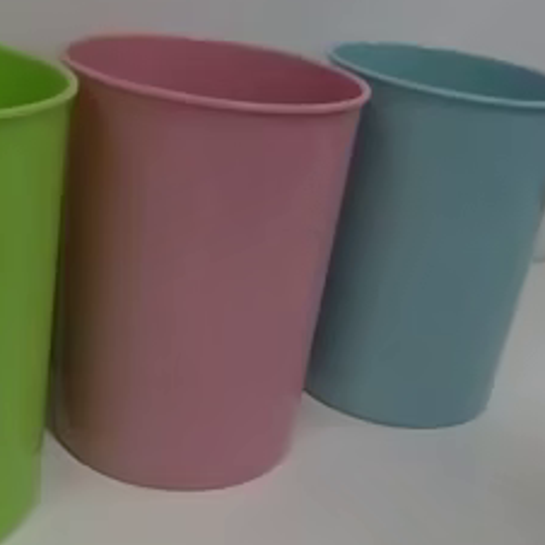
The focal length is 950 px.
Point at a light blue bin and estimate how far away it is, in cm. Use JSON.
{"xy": [449, 184], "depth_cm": 56.8}
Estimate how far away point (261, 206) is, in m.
0.472
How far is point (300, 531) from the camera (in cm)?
52.3
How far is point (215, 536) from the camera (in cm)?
50.8
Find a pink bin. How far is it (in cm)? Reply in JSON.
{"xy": [201, 223], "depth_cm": 46.7}
